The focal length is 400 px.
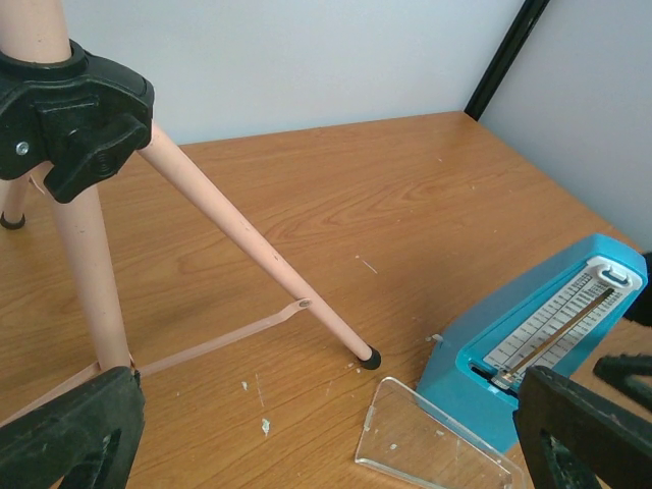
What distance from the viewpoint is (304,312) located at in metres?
0.41

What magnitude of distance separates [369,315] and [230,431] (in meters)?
0.18

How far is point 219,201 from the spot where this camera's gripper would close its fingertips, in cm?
11.8

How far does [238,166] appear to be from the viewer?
1.758 feet

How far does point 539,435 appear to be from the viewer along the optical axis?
0.274 ft

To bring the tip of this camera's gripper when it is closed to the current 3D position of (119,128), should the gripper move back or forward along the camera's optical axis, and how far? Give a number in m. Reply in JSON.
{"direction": "forward", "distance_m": 0.037}

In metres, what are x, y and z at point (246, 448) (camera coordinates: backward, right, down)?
(-0.307, -0.059, 0.157)

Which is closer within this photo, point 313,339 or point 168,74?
point 313,339

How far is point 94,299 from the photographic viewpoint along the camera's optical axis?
8.35 inches

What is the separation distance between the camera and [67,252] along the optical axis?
186 mm

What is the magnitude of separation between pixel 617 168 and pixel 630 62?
173 mm

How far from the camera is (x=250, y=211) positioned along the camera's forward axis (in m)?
0.48

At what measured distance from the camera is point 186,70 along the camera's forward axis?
475 mm

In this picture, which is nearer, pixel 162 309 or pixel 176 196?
pixel 162 309

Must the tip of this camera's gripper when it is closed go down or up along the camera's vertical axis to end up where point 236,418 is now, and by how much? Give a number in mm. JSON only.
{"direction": "down", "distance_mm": 104}

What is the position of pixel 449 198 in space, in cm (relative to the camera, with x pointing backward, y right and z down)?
(-61.6, 19.7, -7.4)

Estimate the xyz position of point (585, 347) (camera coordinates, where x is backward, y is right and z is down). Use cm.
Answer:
(-28.4, 18.9, 7.4)

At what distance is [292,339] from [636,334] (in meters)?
0.45

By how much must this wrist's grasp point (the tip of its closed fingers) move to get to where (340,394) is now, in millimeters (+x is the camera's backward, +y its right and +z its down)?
(-261, 15, 98)

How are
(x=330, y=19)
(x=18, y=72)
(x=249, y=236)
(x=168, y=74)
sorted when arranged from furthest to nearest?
(x=330, y=19) → (x=168, y=74) → (x=249, y=236) → (x=18, y=72)

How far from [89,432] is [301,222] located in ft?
1.39

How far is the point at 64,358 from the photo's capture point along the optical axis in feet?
1.04

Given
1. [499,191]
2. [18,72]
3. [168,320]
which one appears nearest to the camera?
[18,72]

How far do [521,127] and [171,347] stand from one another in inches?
31.35

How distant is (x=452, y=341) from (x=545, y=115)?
2.051 feet

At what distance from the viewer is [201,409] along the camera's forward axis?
0.32m

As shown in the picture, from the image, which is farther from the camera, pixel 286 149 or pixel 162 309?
pixel 286 149
